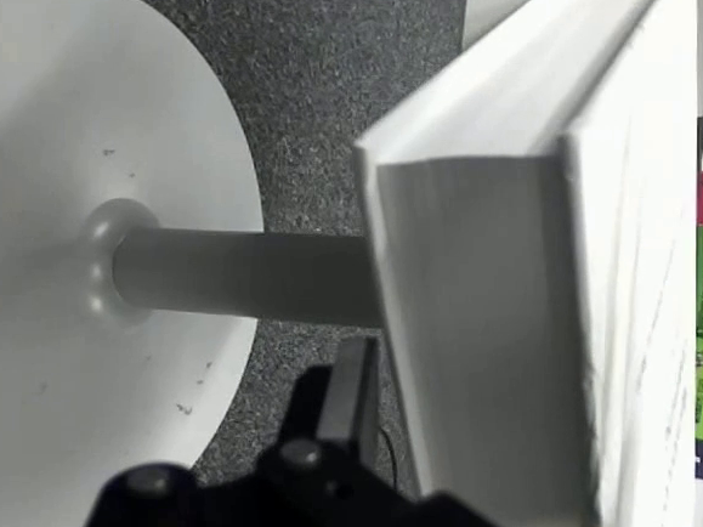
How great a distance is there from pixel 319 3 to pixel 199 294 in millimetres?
751

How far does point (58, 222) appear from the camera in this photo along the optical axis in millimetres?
1004

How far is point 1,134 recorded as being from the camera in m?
0.940

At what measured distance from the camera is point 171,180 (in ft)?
3.823

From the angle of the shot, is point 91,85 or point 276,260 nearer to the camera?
point 276,260

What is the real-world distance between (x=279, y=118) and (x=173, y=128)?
0.300 meters

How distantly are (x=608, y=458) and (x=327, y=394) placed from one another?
5.7 centimetres

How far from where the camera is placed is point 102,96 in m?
1.059

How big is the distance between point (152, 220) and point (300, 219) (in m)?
0.413

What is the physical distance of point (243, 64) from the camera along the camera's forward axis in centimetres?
134.0

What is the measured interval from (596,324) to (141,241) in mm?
975

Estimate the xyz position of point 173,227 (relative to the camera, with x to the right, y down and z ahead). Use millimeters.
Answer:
(-242, -49, 1174)

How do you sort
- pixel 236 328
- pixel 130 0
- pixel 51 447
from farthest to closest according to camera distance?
pixel 236 328
pixel 130 0
pixel 51 447

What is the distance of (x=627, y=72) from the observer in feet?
0.496

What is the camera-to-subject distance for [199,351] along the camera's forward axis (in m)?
1.245

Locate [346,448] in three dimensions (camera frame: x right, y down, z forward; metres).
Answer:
(0.000, 0.026, 0.118)

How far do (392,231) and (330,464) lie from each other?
45 millimetres

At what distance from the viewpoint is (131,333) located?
3.661 ft

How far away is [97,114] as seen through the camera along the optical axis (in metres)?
1.051

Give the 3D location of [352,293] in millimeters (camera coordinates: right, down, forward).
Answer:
(3, 31, 863)

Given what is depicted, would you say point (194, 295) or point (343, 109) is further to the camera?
point (343, 109)

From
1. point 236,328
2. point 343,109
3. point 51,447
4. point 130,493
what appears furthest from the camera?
point 343,109
